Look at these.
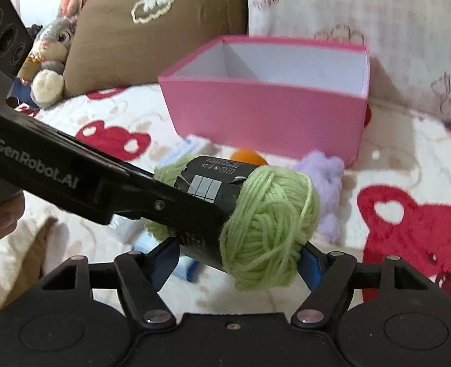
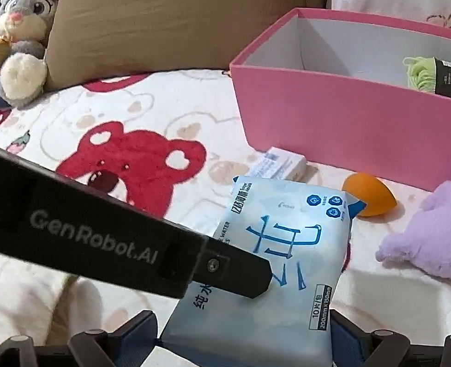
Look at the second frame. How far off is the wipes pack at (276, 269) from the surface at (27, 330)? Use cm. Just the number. 21.5
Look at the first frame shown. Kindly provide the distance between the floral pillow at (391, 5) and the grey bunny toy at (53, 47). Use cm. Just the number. 96.1
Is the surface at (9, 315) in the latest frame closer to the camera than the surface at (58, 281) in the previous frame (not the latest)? No.
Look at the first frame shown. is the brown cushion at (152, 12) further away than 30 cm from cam Yes.
